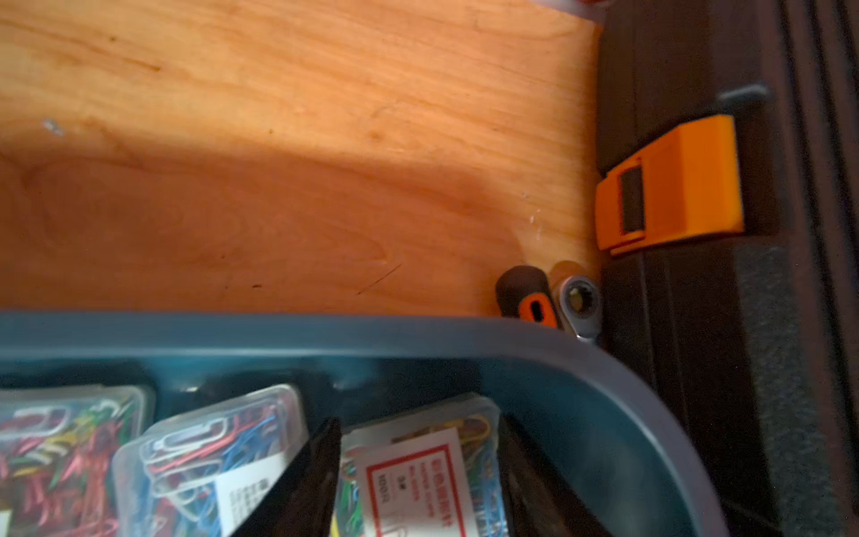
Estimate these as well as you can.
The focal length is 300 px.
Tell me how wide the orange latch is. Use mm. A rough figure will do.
approx. 36 millimetres
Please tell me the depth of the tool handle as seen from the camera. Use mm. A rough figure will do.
approx. 126 millimetres
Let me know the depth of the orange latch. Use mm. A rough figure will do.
approx. 105 millimetres
